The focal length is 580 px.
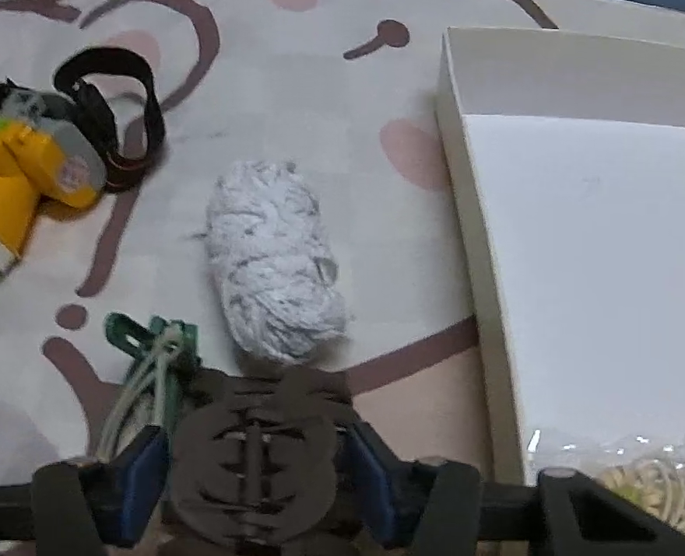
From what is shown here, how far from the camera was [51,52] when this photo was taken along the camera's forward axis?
30.7cm

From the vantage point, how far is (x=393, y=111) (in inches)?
11.17

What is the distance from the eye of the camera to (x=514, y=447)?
6.21 inches

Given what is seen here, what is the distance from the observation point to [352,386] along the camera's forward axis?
8.27 inches

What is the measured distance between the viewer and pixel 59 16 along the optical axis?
12.54 inches

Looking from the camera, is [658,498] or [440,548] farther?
[658,498]

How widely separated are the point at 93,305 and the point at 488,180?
0.184 metres

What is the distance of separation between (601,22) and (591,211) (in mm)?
153

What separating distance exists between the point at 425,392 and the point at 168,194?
0.146 m

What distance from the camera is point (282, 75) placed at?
0.290 metres

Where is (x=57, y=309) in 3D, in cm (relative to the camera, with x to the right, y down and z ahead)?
(-12.0, 1.3, 22.4)

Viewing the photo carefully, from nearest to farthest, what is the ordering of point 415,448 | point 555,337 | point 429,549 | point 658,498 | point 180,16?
1. point 429,549
2. point 658,498
3. point 415,448
4. point 555,337
5. point 180,16

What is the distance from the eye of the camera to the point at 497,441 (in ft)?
0.595

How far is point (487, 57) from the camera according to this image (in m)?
0.260

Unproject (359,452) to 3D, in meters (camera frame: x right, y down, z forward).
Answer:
(0.004, 0.037, 0.119)

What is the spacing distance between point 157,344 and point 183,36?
20.0 cm

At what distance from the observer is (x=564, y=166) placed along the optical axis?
0.268 m

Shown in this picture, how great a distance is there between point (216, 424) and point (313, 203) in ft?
0.325

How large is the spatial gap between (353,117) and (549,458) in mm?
181

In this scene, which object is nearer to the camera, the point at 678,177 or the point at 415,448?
the point at 415,448

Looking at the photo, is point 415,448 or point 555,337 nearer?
point 415,448

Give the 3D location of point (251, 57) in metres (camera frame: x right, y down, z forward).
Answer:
(-0.046, -0.119, 0.294)

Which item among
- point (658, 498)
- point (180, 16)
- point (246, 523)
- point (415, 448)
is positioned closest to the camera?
point (246, 523)
